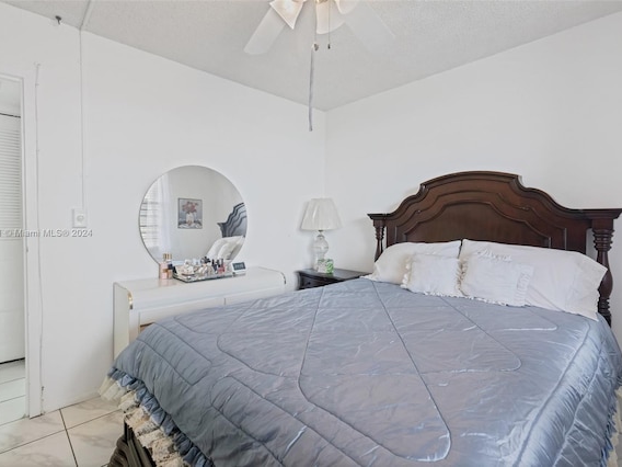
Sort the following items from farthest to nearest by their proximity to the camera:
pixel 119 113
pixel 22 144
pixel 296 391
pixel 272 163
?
pixel 272 163 > pixel 119 113 > pixel 22 144 > pixel 296 391

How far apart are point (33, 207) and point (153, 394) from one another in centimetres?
156

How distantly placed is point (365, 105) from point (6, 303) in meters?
3.71

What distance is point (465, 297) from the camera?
2.10 m

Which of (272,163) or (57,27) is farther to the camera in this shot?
(272,163)

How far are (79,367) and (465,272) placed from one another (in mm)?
2683

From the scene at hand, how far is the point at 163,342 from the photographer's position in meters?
1.40

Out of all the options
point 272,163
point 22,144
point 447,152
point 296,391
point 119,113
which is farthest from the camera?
point 272,163

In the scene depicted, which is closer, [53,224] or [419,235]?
[53,224]

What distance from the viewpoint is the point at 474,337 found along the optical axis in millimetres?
1407

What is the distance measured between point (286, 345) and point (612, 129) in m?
2.40

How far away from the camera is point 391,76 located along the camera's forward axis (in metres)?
2.93

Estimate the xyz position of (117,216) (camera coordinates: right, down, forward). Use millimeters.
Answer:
(-1414, -125, 2366)

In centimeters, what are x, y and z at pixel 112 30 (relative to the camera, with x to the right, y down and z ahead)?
(-135, -138, 219)

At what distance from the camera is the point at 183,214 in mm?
2708

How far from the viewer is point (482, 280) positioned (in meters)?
2.05

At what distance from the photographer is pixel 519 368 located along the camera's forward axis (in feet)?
3.65

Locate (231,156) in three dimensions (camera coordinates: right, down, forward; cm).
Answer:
(-74, -71, 302)

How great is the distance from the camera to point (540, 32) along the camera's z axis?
2.27 meters

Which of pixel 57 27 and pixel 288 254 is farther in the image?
pixel 288 254

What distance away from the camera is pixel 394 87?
10.4ft

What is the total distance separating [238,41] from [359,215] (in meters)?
1.97

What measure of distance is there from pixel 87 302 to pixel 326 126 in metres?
2.93
